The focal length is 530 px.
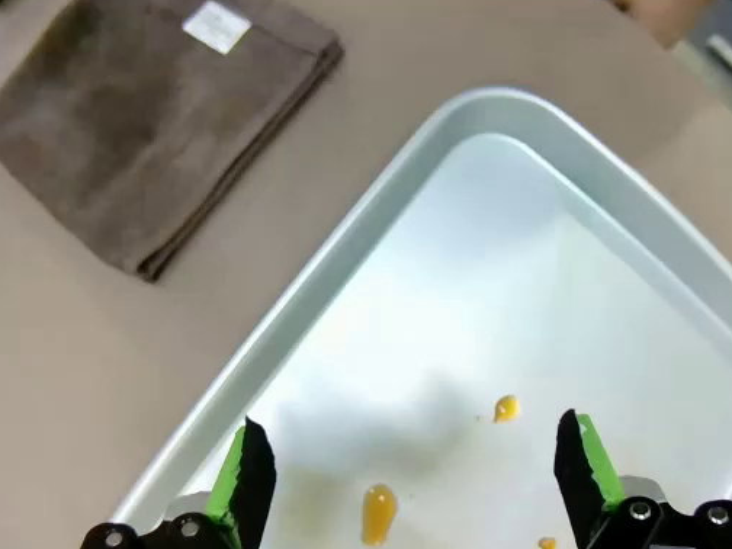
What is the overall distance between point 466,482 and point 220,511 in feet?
0.52

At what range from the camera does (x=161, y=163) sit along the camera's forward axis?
251mm

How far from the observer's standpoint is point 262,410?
9.43 inches

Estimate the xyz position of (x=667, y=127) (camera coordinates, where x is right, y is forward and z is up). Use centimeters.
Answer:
(16.6, 25.3, 8.2)

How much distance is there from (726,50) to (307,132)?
177.7cm

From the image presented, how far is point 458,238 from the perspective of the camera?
0.25 m

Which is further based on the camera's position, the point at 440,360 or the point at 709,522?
the point at 440,360

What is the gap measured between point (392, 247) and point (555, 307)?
0.08 metres

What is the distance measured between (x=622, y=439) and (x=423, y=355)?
10.7 centimetres

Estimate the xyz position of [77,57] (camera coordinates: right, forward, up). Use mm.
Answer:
(-176, 271, 132)

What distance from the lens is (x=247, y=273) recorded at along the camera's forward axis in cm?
25.3

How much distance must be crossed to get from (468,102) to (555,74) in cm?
5.9

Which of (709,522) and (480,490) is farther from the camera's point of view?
(480,490)

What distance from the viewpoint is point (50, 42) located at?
0.890 ft

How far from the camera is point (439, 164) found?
255 millimetres

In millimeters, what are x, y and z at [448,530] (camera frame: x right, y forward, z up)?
(37, 224, -119)

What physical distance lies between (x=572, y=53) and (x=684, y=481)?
23.8 cm

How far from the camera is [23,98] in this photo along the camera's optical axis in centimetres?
27.3

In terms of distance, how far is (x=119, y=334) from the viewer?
0.822 feet

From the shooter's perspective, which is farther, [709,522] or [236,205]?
[236,205]

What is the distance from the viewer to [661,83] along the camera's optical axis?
258mm
